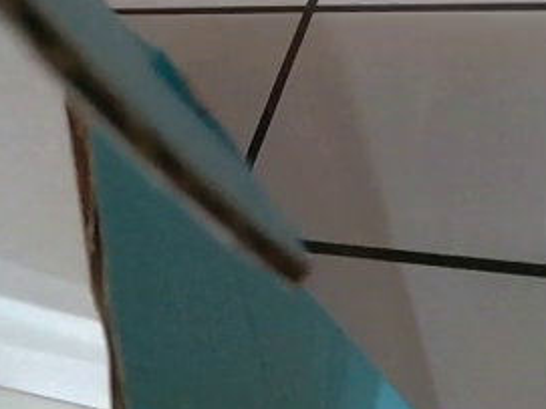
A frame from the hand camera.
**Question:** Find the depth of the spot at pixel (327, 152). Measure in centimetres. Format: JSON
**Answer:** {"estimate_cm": 24}

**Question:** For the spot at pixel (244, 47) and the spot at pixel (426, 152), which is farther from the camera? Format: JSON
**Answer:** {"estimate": "spot at pixel (244, 47)"}

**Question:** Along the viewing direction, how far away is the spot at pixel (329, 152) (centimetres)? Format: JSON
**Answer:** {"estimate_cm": 24}

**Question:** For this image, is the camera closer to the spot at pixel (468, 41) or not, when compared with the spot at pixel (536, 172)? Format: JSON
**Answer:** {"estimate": false}

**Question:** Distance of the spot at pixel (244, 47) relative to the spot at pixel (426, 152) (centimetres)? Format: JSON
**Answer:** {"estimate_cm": 9}

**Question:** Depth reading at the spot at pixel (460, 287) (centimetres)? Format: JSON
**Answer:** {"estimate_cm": 20}

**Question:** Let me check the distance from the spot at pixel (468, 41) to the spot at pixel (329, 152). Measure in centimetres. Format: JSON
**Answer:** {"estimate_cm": 6}

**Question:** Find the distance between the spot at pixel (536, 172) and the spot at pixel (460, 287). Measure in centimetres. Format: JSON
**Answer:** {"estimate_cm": 4}

